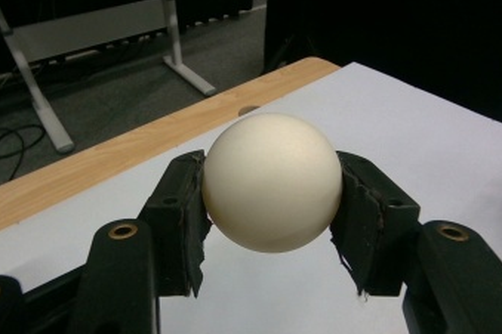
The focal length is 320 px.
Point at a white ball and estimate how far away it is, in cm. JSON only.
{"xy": [271, 185], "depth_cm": 8.3}
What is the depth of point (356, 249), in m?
0.084
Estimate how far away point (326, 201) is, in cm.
8.7
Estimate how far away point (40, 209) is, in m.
0.377
